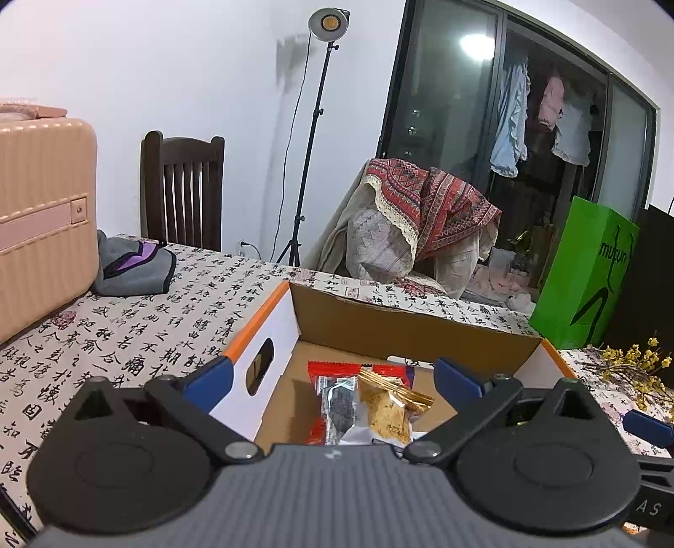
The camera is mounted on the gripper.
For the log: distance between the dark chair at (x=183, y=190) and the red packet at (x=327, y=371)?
Roughly 757 mm
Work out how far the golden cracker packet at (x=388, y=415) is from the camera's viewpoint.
Roughly 192 mm
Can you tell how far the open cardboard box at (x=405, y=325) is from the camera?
Roughly 348 mm
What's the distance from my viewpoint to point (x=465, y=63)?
Roughly 1538 mm
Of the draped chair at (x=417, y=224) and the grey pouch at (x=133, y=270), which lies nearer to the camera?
The grey pouch
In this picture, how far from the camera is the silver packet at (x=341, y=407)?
Roughly 221 mm
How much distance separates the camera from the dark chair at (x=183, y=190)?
Roughly 807 mm
